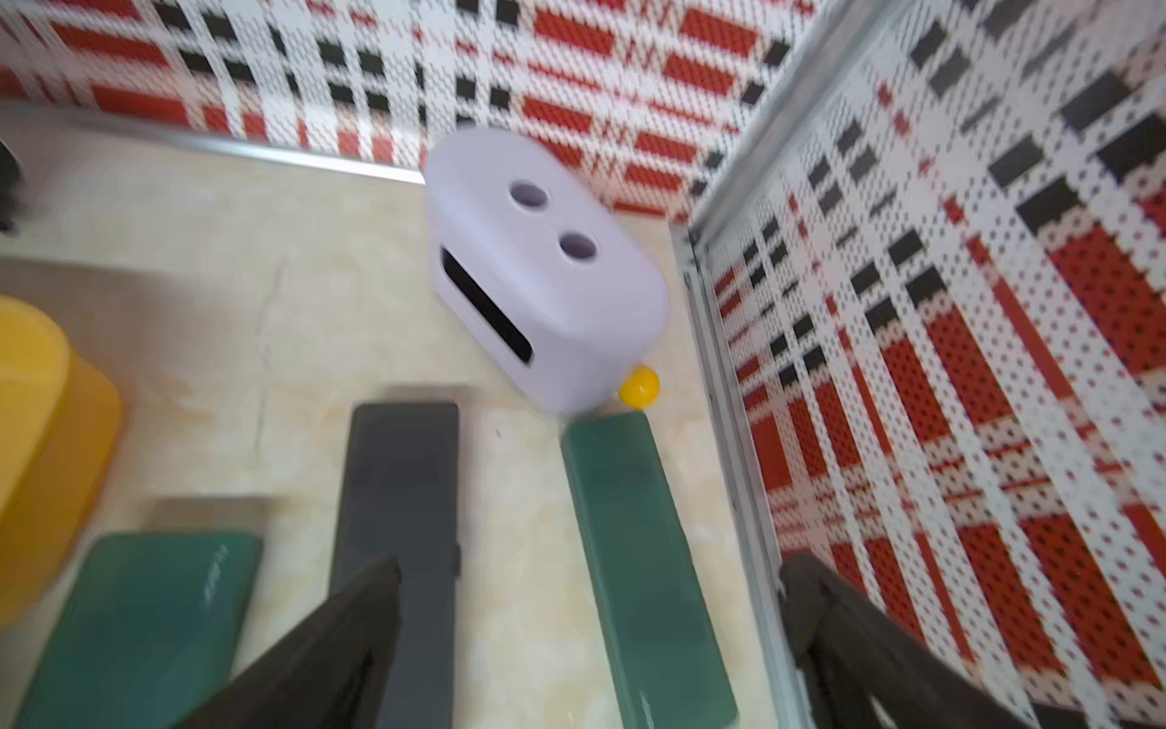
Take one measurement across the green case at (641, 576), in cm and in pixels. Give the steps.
Real size ≈ 7.2 cm
Edges: (594, 587), (692, 565)
Size in the image = √((692 - 594)² + (587 - 565)²) = 100 px
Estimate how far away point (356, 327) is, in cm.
32.3
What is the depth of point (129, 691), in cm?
19.3
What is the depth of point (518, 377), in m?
0.32
